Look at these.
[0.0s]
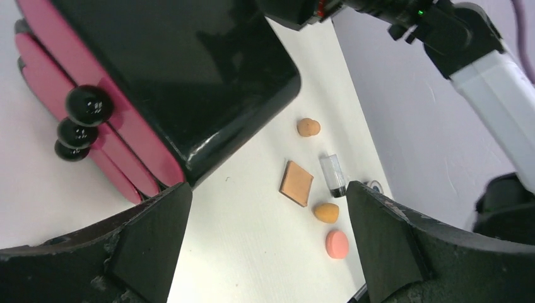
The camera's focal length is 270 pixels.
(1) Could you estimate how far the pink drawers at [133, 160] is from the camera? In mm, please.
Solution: about 245 mm
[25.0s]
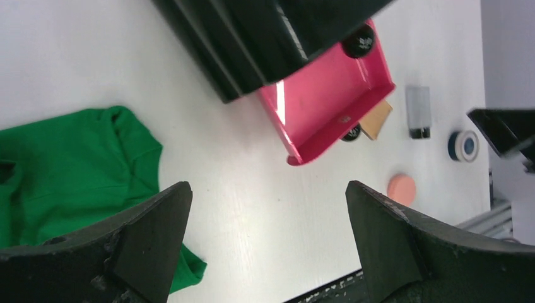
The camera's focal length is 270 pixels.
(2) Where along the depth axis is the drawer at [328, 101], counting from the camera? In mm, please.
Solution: about 333 mm
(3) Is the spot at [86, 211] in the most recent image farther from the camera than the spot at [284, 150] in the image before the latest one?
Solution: no
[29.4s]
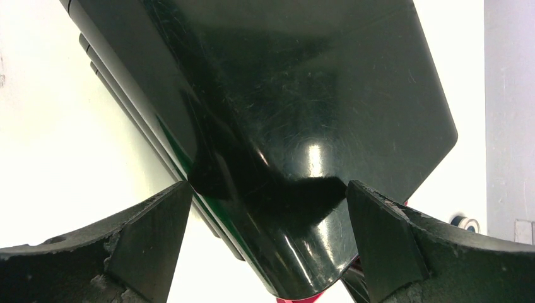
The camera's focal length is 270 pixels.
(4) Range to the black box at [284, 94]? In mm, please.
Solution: about 133 mm
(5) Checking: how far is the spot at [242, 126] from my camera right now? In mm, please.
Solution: about 125 mm
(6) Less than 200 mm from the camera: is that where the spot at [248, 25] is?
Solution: yes
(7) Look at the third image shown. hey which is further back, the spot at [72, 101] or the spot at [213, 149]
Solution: the spot at [72, 101]
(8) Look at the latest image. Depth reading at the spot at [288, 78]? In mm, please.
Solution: about 134 mm
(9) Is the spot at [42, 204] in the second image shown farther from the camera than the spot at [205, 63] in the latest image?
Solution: yes
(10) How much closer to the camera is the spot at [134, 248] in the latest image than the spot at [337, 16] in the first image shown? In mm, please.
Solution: 776 mm
